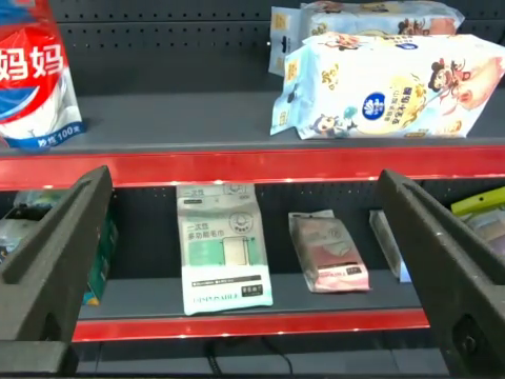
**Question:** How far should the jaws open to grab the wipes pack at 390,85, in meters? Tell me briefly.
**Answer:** The estimated width of the wipes pack at 390,85 is 0.11 m.

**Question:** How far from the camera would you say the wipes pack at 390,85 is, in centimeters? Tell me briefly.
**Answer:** In camera coordinates, the wipes pack at 390,85 has a depth of 37 cm.

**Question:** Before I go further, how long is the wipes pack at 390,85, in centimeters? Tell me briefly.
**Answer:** The overall length of the wipes pack at 390,85 works out to 23 cm.

